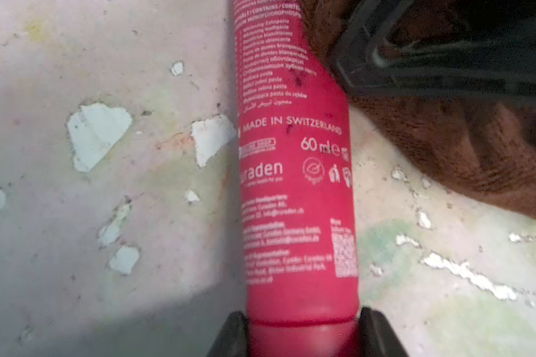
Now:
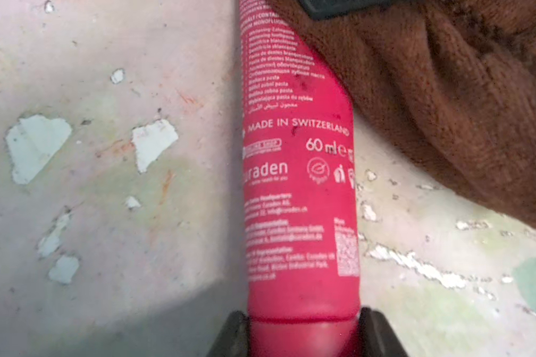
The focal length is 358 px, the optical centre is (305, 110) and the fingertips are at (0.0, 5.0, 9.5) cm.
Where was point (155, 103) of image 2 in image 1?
[214, 98]
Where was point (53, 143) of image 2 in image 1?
[114, 132]
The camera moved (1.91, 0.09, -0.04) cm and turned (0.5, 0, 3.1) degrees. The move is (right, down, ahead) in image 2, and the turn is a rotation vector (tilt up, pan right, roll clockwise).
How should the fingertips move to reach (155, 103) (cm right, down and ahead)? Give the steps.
Same point in image 1: (214, 98)
Lens distortion: small
Without the rotation = (214, 98) rotated by (-0.5, 0, -3.1) degrees = (214, 106)
Shift in x = 214 - 155 = 59 px
Pixels from centre = 214 - 305 = -91 px
Depth = (focal length × move right - pixels from centre × move ahead) / shift = (358 × 1.91 - (-91) × (-0.04)) / 59 = (683.78 - 3.64) / 59 = 680.14 / 59 = 11.5 cm
Right of the camera = (x - centre x) × depth / focal length = (155 - 305) × 11.5 / 358 = -4.8 cm
Down from the camera = (y - centre y) × depth / focal length = (103 - 110) × 11.5 / 358 = -0.2 cm
Offset = (right, down, depth) - fingertips = (-4.8, -0.2, 11.5) - (0.0, 5.0, 9.5) = (-4.8, -5.2, 2.0) cm
If I closed now, would that point be between the fingertips? no
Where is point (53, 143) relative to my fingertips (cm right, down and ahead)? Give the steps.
Same point in image 1: (114, 132)
Lens distortion: small
Without the rotation = (114, 132) rotated by (-0.5, 0, -3.1) degrees = (115, 145)
Shift in x = 115 - 53 = 62 px
Pixels from centre = 115 - 305 = -190 px
Depth = (focal length × move right - pixels from centre × move ahead) / shift = (358 × 1.91 - (-190) × (-0.04)) / 62 = (683.78 - 7.6) / 62 = 676.18 / 62 = 10.9 cm
Right of the camera = (x - centre x) × depth / focal length = (53 - 305) × 10.9 / 358 = -7.7 cm
Down from the camera = (y - centre y) × depth / focal length = (143 - 110) × 10.9 / 358 = 1.0 cm
Offset = (right, down, depth) - fingertips = (-7.7, 1.0, 10.9) - (0.0, 5.0, 9.5) = (-7.7, -4.0, 1.4) cm
If I closed now, would that point be between the fingertips? no
